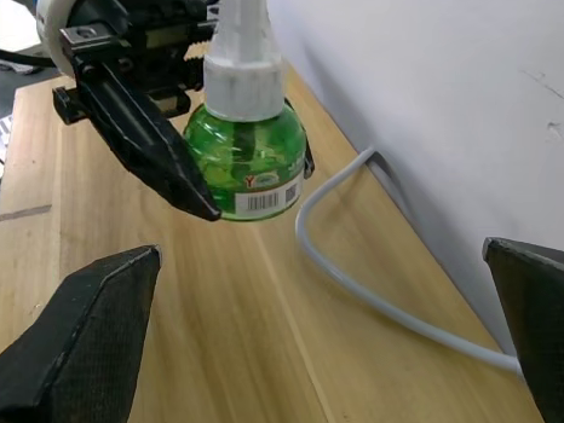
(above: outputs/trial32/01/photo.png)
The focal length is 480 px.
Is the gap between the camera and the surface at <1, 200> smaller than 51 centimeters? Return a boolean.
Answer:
True
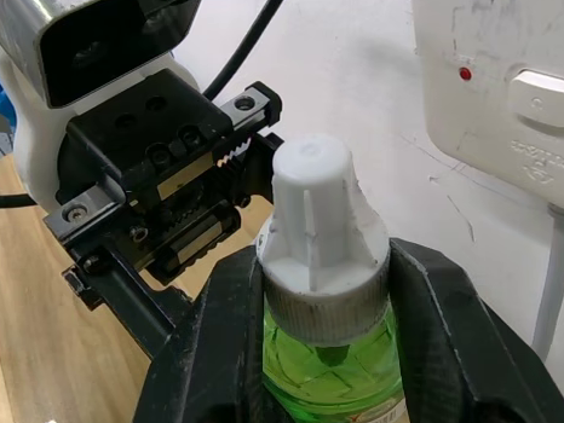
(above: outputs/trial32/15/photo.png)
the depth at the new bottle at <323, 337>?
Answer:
9.1 centimeters.
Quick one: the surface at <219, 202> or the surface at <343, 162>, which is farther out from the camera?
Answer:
The surface at <219, 202>.
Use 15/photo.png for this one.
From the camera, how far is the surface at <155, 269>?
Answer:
15.0 centimeters.
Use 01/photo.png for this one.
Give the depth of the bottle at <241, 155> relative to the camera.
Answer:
15.7 centimeters.
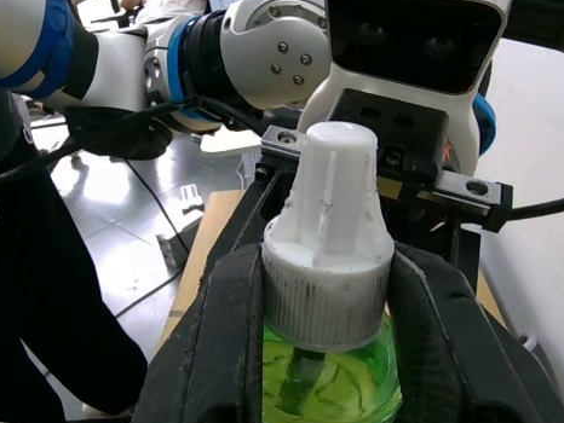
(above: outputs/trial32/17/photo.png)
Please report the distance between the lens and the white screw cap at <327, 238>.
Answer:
8.6 centimeters.
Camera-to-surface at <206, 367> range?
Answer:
6.3 centimeters.
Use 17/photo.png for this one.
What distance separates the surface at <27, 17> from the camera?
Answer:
22.3 centimeters.
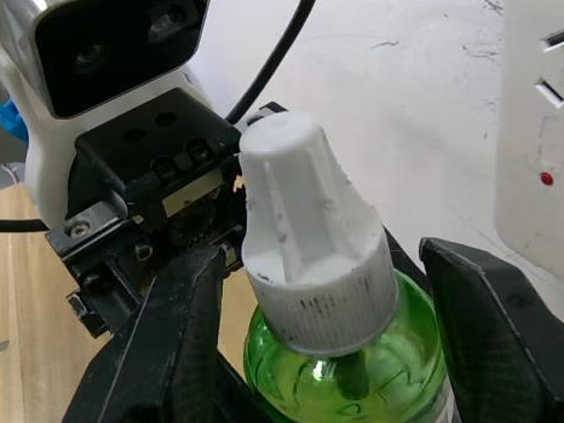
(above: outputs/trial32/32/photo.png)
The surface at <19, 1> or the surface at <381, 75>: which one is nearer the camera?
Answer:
The surface at <19, 1>.
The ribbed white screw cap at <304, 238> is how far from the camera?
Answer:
8.5 centimeters.
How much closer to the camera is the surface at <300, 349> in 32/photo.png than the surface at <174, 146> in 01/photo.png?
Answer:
6.7 centimeters.
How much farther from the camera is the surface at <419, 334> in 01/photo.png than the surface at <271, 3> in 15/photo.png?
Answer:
9.2 centimeters.
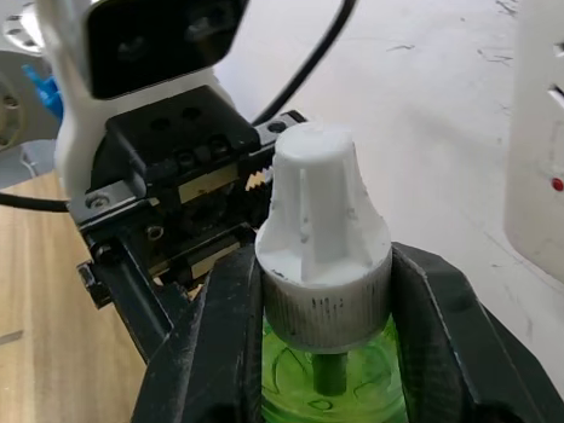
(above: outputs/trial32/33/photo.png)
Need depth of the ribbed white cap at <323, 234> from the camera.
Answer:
8.3 centimeters.
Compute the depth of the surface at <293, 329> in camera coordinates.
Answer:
8.9 centimeters.
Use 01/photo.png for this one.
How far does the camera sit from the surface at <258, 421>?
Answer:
24.7 centimeters.
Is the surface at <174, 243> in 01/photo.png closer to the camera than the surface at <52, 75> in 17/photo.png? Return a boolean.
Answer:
False
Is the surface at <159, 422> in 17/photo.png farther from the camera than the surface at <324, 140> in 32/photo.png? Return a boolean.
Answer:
False
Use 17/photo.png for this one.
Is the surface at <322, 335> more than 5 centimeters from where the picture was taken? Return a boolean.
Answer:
True
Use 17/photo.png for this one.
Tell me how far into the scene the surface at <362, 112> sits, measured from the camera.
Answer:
14.1 centimeters.
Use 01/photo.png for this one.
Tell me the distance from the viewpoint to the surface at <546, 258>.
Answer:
8.4 centimeters.
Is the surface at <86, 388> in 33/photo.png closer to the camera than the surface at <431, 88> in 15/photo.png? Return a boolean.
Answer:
False
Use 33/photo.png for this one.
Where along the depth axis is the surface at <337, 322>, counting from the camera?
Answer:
8.6 centimeters.
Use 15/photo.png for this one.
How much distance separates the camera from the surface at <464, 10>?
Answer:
12.5 centimeters.
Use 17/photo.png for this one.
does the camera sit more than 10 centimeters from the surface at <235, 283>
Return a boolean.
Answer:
False
